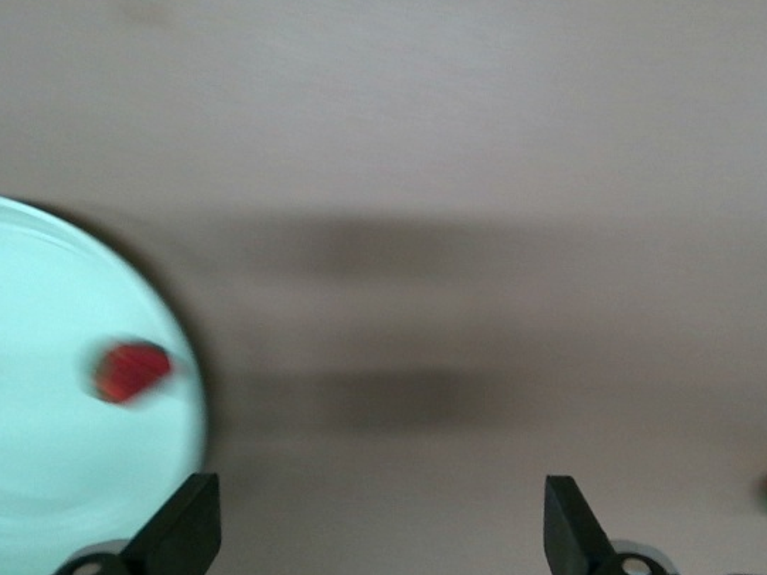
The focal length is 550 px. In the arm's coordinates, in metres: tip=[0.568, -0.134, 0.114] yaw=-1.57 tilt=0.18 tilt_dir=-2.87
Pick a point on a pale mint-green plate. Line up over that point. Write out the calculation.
Pale mint-green plate: at (65, 470)
Going straight down, the gripper lands at: (386, 339)
Offset right in the picture ≈ -0.168 m
Offset up in the picture ≈ -0.063 m
Picture right, in the arm's axes = (cos(yaw), sin(yaw)) = (cos(-1.57), sin(-1.57)) = (0.001, -1.000)
Picture up, in the arm's axes = (-sin(yaw), cos(yaw)) = (1.000, 0.001)
Move = offset right × picture right + offset up × picture up = -0.168 × (0.001, -1.000) + (-0.063) × (1.000, 0.001) = (-0.063, 0.168) m
Target = tip + move = (0.568, -0.134) + (-0.063, 0.168) = (0.505, 0.034) m
Length of the move = √((-0.063)² + 0.168²) = 0.179 m
Already lined up (within 0.02 m)? 0.179 ≥ 0.02, so no
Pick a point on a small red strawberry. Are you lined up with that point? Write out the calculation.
Small red strawberry: at (132, 368)
Going straight down, the gripper lands at: (386, 339)
Offset right in the picture ≈ -0.117 m
Offset up in the picture ≈ 0.000 m
Picture right, in the arm's axes = (cos(yaw), sin(yaw)) = (cos(-1.57), sin(-1.57)) = (0.001, -1.000)
Picture up, in the arm's axes = (-sin(yaw), cos(yaw)) = (1.000, 0.001)
Move = offset right × picture right + offset up × picture up = -0.117 × (0.001, -1.000) + 0.000 × (1.000, 0.001) = (0.000, 0.117) m
Target = tip + move = (0.568, -0.134) + (0.000, 0.117) = (0.568, -0.017) m
Length of the move = √(0.000² + 0.117²) = 0.117 m
Lined up (within 0.02 m)? 0.117 ≥ 0.02, so no
